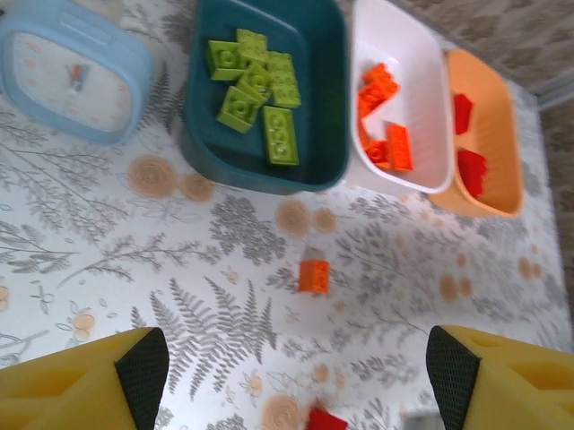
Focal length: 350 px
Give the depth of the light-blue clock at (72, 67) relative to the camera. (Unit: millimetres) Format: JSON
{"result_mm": 226}
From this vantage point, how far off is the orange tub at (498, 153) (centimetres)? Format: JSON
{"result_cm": 55.3}
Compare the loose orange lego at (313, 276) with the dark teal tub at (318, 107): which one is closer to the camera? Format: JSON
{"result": "loose orange lego"}
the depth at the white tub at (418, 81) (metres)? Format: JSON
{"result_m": 0.497}
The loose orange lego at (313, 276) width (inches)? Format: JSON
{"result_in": 1.2}
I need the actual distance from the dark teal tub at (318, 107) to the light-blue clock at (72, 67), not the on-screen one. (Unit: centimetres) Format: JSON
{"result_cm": 24.6}
